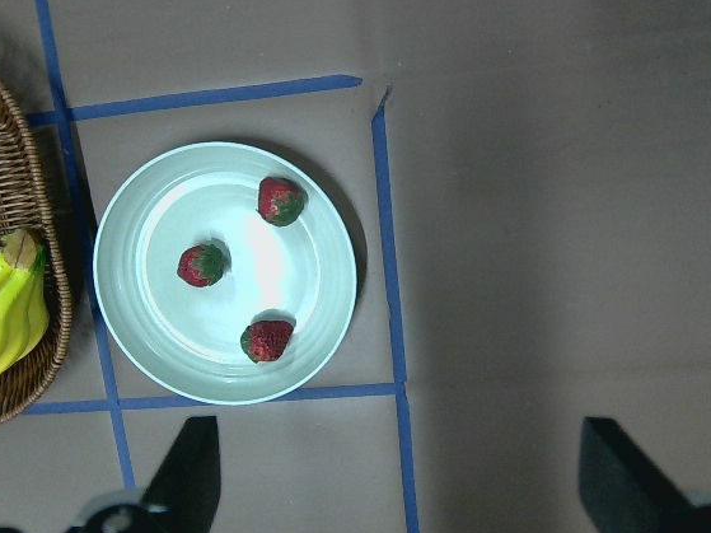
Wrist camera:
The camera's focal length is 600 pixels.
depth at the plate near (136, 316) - 46.4 centimetres
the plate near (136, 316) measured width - 19.7 centimetres
